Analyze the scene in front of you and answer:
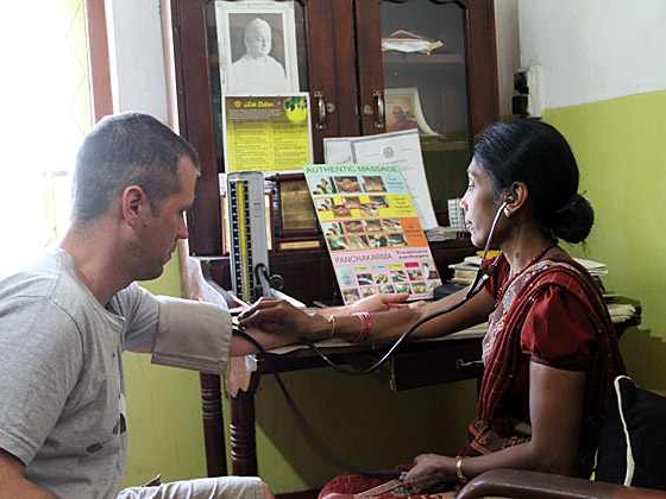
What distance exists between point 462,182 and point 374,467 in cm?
116

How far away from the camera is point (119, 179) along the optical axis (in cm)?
103

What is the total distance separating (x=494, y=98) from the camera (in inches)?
88.0

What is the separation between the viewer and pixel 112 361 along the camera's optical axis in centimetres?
103

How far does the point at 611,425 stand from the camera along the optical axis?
108 centimetres

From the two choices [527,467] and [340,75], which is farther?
[340,75]

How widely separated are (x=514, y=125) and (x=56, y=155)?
156cm

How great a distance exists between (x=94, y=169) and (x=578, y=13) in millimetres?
1771

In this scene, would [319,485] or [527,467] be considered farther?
[319,485]

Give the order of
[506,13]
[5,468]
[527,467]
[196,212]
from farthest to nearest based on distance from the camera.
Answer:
1. [506,13]
2. [196,212]
3. [527,467]
4. [5,468]

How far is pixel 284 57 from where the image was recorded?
6.66 ft

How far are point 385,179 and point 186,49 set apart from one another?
693 millimetres

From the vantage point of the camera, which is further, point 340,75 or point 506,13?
point 506,13

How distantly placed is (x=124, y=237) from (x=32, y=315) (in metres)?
0.22

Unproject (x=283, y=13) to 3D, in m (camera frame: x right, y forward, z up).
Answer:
(-0.15, 2.01, 0.69)

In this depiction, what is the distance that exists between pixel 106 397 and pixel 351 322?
0.64 metres

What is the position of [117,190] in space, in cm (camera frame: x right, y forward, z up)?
(-33, 103, 9)

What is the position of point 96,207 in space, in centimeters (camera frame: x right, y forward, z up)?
(-36, 103, 6)

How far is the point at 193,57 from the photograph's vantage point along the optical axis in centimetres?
195

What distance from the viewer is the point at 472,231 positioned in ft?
4.64

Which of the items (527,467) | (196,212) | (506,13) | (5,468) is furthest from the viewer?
(506,13)

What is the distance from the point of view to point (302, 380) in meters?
2.52

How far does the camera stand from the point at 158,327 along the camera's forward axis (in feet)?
4.54
